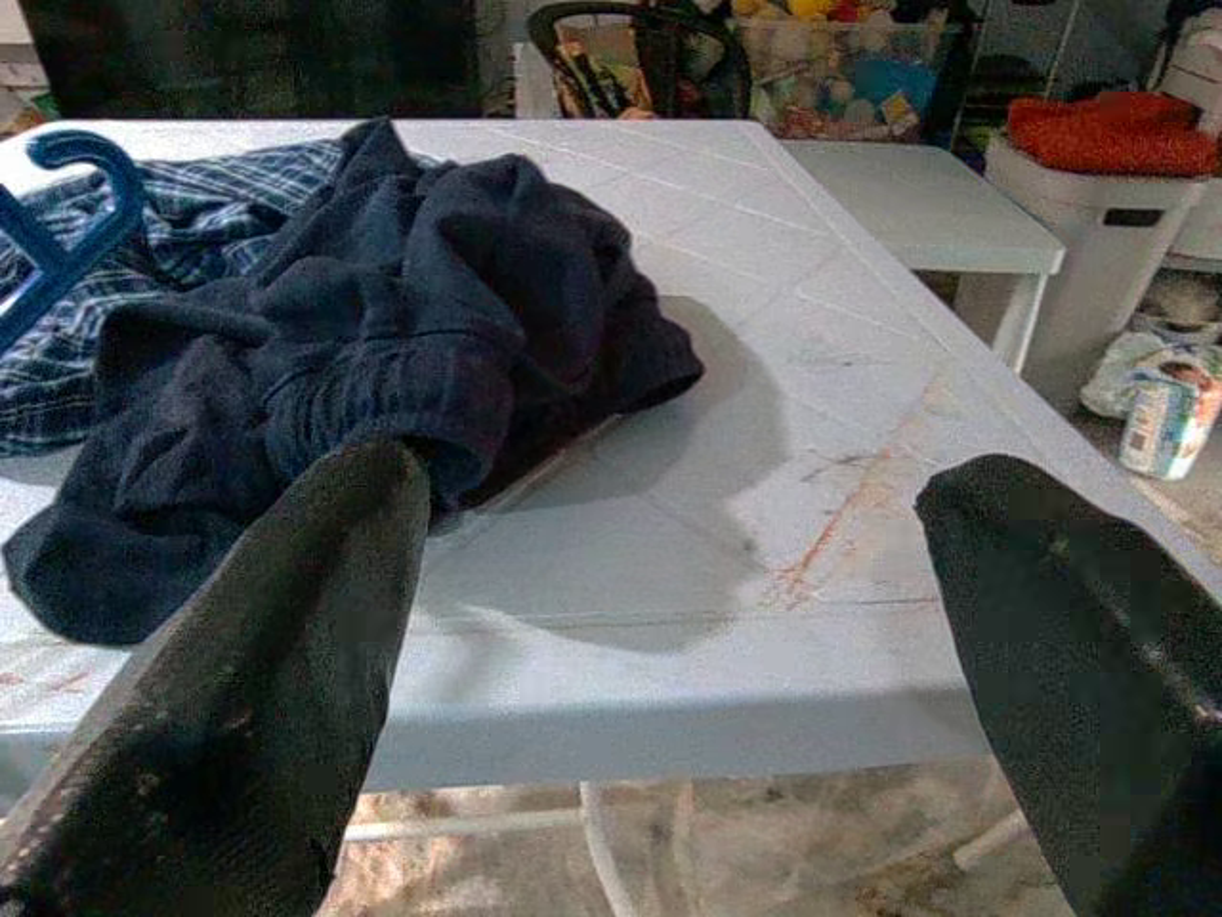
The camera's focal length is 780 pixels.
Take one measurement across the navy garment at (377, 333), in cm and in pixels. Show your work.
True size ~ 23.3 cm
Endpoints: (55, 501), (608, 214)
Size in the image = sqrt((608 - 55)**2 + (501 - 214)**2) = 623 px
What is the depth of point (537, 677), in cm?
23.2
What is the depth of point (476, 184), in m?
0.306
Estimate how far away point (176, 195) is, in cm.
39.9
